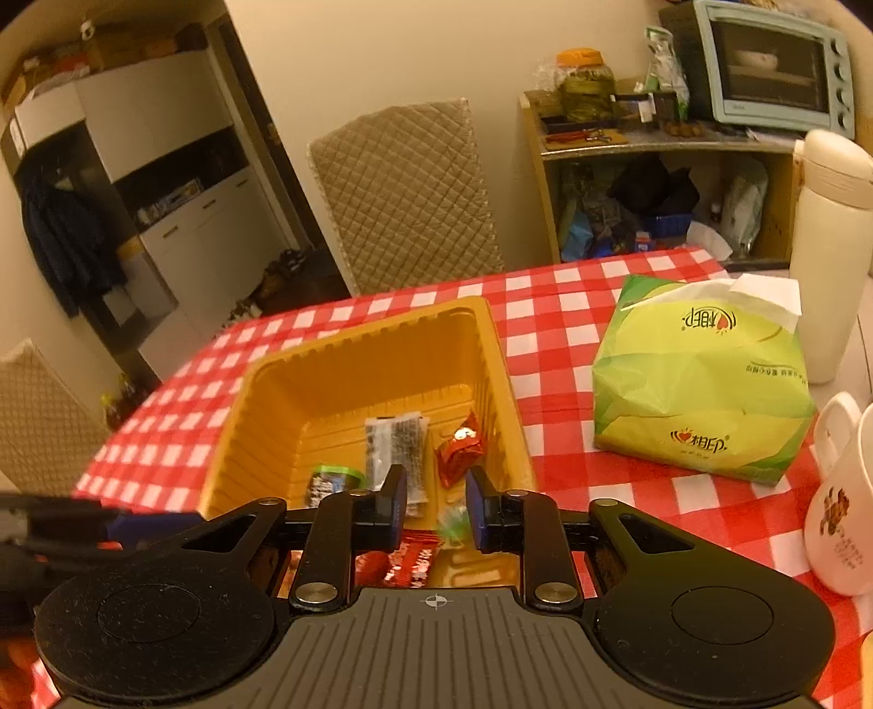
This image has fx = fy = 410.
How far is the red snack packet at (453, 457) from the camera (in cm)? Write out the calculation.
Physical size ~ 4.1 cm
Edges: (438, 474), (479, 430)
Size in pixels = sqrt((479 - 438)**2 + (474 - 430)**2) = 60 px
Distance = focal length * physical size / size in pixels = 410 * 4.1 / 60 = 28.0 cm
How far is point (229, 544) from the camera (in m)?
0.074
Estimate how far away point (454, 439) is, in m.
0.269
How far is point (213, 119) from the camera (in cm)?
214.7
